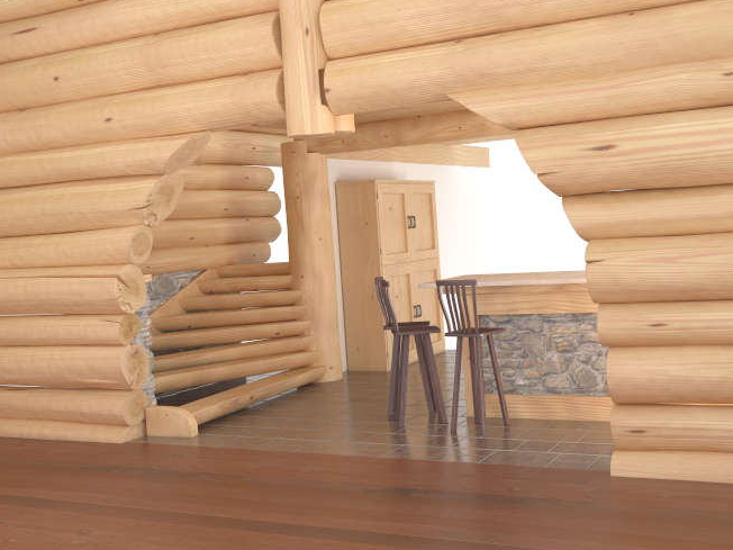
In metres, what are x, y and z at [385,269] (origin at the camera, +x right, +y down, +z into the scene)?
(0.23, -0.07, 12.54)

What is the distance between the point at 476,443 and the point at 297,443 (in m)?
1.55

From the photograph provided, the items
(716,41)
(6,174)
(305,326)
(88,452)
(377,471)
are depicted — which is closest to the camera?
(716,41)

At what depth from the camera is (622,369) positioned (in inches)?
273

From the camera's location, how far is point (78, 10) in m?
9.20

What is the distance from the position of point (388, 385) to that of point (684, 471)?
5064 millimetres

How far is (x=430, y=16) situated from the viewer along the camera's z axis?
745 centimetres

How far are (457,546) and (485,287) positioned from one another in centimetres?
377

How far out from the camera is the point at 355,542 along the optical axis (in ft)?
19.2

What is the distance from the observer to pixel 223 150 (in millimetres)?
12491

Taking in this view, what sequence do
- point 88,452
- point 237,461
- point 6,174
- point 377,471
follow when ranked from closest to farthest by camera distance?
point 377,471 < point 237,461 < point 88,452 < point 6,174

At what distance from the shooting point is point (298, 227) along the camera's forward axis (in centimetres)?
1197

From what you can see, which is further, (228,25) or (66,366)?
(66,366)

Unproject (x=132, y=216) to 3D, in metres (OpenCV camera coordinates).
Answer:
(-2.15, -0.54, 9.10)

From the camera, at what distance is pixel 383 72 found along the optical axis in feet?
25.1

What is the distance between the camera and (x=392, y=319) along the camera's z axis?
9.10m

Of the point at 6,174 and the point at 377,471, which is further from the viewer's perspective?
the point at 6,174

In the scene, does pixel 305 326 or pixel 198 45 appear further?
pixel 305 326

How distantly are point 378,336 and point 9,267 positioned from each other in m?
4.65

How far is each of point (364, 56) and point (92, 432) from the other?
4342 mm

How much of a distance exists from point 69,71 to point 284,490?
4539 millimetres

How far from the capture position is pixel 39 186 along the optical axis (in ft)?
31.7

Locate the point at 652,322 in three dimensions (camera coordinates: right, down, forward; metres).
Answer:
(1.95, 0.32, 6.84)
